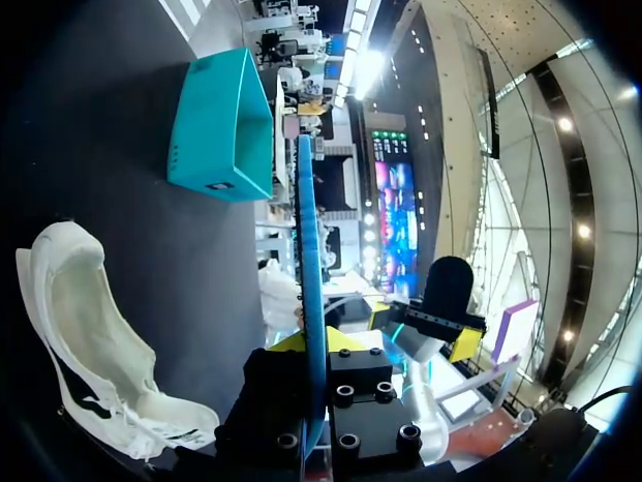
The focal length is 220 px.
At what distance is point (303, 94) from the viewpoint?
4714 mm

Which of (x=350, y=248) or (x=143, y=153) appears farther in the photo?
(x=350, y=248)

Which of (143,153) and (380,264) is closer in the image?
(143,153)

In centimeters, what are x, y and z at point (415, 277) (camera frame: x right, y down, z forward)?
(307.8, 119.2, 662.6)

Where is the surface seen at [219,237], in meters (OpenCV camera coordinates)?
(-0.284, -0.011, 0.568)

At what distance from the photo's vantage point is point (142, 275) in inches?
9.69

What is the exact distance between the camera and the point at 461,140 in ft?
15.074

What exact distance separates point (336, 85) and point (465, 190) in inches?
194.96

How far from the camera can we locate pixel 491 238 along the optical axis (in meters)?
4.432

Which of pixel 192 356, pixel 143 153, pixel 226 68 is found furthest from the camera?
pixel 192 356

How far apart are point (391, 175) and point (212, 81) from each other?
6937 mm

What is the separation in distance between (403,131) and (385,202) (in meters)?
2.669

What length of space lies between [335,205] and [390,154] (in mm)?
2511

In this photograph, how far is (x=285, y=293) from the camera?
140.5 cm

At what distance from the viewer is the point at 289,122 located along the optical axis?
2.294 metres

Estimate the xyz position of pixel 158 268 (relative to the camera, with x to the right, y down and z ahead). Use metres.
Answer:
(-0.272, 0.045, 0.292)

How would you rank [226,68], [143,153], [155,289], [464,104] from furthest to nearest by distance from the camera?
1. [464,104]
2. [226,68]
3. [155,289]
4. [143,153]

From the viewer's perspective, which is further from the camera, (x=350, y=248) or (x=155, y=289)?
(x=350, y=248)

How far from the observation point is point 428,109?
5.170m

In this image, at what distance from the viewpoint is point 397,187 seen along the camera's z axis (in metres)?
6.546

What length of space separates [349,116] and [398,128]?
171.4 cm

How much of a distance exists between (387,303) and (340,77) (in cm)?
738.8

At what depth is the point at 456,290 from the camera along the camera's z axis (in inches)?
9.32
